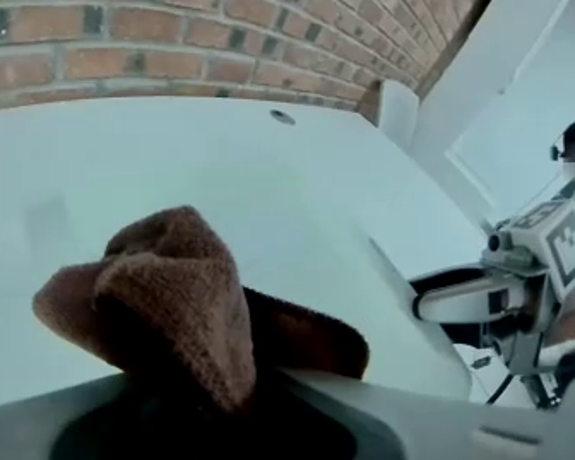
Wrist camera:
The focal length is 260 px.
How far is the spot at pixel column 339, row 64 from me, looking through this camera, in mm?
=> 660 mm
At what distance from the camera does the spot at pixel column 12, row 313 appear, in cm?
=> 10.9 cm
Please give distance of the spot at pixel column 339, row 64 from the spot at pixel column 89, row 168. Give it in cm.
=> 69.2 cm
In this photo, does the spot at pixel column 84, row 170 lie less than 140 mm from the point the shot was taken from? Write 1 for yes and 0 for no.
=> 0
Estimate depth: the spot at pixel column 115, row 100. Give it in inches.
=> 12.2 in
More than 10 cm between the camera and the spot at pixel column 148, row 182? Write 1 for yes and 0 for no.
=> 1
